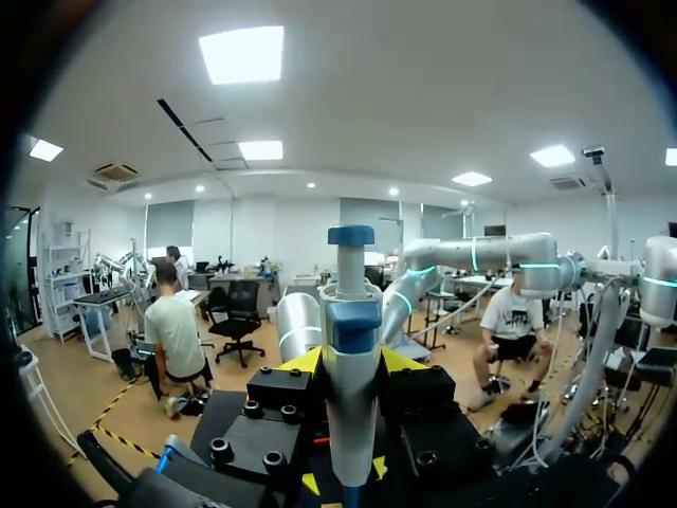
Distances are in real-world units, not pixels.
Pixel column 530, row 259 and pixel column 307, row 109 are 2.25 meters apart.
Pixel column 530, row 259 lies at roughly 0.45 meters from the camera.
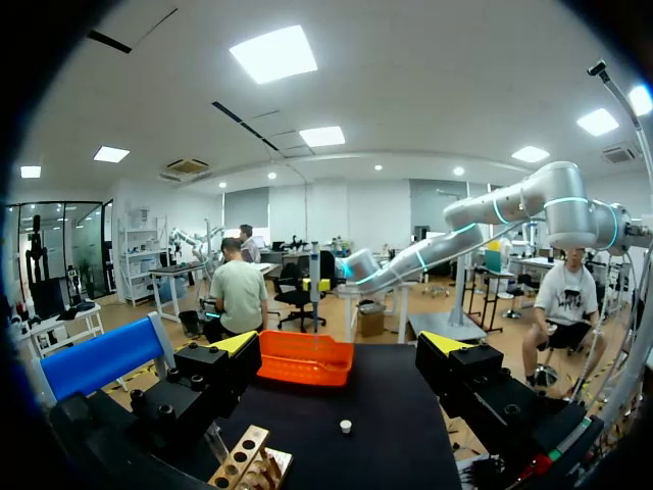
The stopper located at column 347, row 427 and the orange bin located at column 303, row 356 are 0.33 meters apart.
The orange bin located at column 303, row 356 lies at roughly 0.64 meters from the camera.
